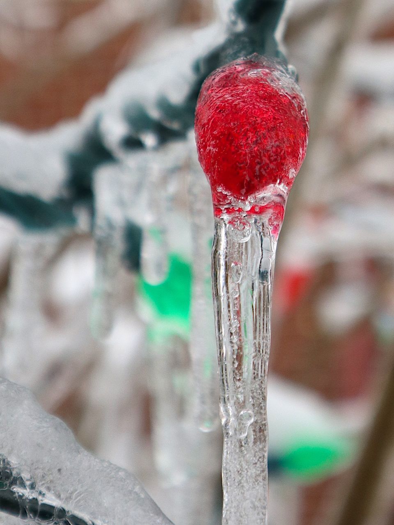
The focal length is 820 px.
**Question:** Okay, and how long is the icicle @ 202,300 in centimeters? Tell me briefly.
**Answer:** The maximum extent of the icicle @ 202,300 is roughly 7.8 centimetres.

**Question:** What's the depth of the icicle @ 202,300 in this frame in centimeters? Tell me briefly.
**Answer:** The icicle @ 202,300 lies at roughly 21.5 centimetres from the camera.

